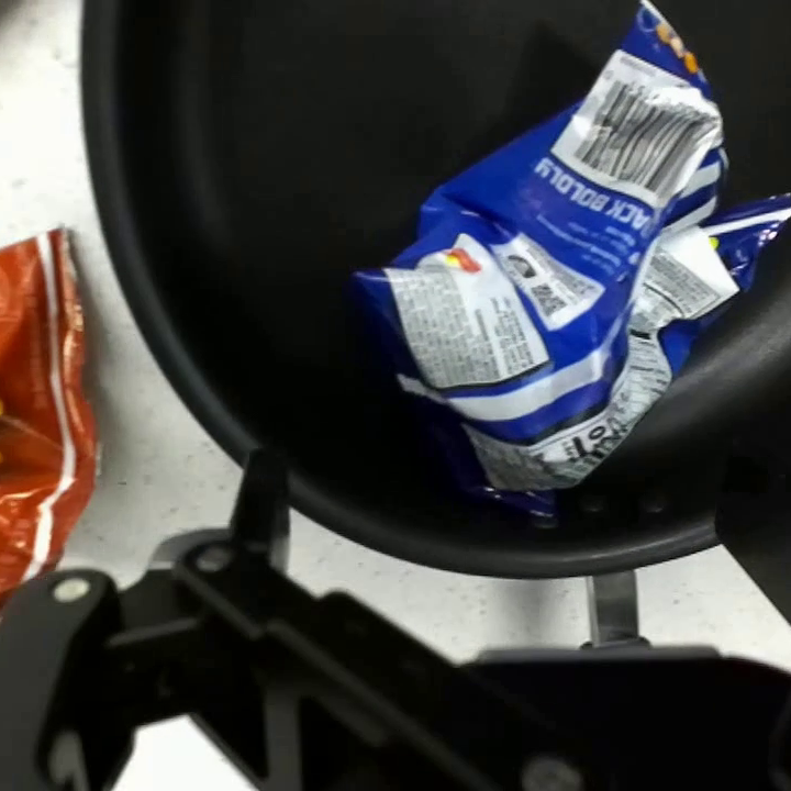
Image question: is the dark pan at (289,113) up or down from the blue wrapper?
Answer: up
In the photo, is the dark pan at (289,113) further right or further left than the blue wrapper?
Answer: left
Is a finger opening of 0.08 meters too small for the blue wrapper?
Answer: Yes
